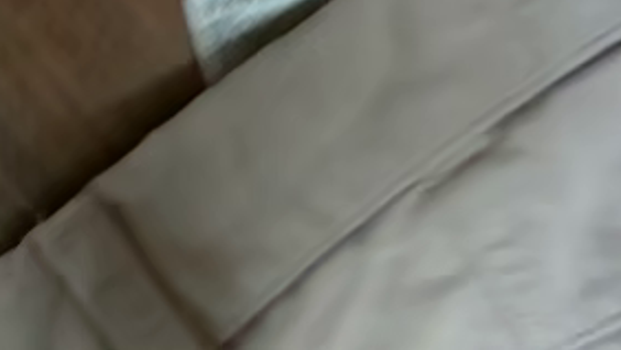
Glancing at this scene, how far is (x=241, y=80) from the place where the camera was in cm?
14.7

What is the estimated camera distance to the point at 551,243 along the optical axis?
17.2 centimetres

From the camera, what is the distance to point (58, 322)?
13.1 cm

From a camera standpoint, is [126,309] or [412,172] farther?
[412,172]

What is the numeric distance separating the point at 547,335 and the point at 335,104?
0.076m

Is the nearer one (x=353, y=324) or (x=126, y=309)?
(x=126, y=309)

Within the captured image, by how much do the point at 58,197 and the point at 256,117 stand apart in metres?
0.044

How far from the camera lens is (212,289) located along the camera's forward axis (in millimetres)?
143

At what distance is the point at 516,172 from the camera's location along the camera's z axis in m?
0.166

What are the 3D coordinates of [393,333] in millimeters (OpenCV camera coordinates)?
(17, 35, 162)

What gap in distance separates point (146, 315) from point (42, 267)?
0.022 meters

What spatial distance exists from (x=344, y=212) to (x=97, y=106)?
0.056 m

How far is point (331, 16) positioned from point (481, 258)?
64 mm

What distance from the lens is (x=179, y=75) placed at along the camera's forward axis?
0.472ft

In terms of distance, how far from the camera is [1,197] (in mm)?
139

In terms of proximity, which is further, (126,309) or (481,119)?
(481,119)

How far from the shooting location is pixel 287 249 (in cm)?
15.1

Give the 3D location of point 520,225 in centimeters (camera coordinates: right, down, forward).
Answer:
(4.6, 1.1, 16.9)

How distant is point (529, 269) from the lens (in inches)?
6.75

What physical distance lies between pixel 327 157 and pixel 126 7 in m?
0.051

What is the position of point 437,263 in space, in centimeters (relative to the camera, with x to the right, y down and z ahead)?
(2.7, 1.9, 16.4)
